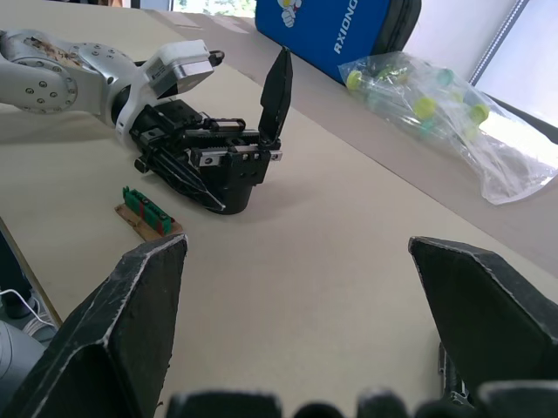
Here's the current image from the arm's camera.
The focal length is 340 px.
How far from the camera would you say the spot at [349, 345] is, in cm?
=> about 23.1cm
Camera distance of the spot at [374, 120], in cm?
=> about 57.7cm
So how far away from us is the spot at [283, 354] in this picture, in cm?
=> about 21.3cm
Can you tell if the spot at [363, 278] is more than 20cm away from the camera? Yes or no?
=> yes
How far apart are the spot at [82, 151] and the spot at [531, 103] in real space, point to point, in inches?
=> about 37.6in
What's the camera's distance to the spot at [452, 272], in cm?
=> about 8.2cm
